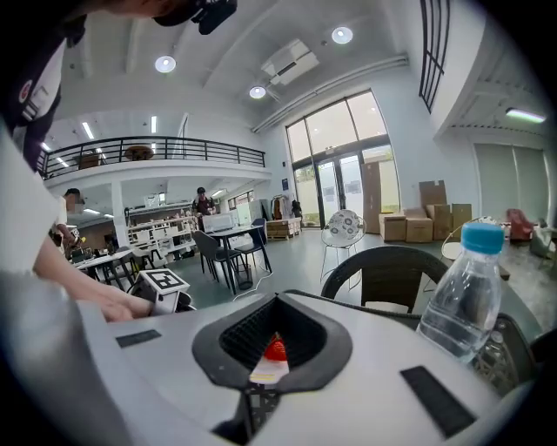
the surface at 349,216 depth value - 1.462 m
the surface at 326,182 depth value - 4.014 m
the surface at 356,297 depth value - 1.054 m
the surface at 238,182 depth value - 5.186 m
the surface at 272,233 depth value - 4.043 m
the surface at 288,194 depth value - 4.692 m
